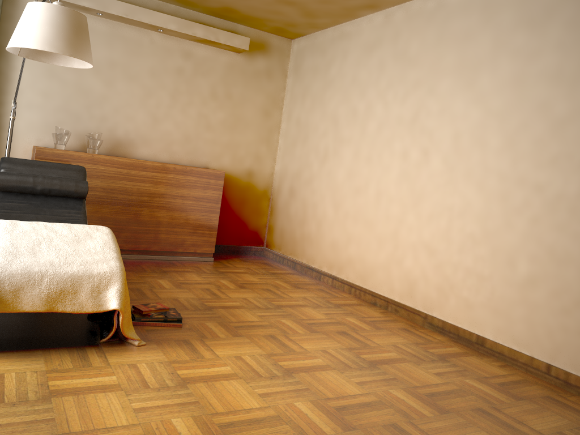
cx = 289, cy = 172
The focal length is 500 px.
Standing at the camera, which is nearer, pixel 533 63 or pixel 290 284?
pixel 533 63

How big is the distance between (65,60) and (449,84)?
8.45 ft

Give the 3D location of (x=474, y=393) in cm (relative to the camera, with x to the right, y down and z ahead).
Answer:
(90, 108, 243)

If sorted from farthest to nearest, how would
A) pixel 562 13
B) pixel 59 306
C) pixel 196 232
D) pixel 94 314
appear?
pixel 196 232 > pixel 562 13 > pixel 94 314 > pixel 59 306

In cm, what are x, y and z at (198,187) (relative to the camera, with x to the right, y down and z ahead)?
(-87, 14, 478)

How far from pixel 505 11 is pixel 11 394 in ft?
11.1

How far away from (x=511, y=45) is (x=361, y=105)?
4.93 feet

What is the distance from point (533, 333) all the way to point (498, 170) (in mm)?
988

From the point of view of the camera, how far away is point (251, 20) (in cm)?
515

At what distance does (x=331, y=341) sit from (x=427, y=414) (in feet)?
2.85

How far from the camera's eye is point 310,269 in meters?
4.84

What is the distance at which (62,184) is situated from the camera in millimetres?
3481

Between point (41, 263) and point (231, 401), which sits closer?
point (231, 401)

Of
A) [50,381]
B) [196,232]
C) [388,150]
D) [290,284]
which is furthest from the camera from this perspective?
[196,232]

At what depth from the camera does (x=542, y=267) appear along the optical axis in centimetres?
285

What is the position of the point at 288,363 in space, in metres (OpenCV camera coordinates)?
(-0.01, 0.96, 2.51)

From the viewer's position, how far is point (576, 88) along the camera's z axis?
110 inches

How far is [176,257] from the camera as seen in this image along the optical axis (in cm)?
472

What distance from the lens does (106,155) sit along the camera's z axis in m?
4.39

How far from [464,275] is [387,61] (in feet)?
6.22

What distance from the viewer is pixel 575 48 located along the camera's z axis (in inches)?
112

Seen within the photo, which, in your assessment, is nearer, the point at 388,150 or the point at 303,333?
the point at 303,333

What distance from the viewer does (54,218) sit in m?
3.36
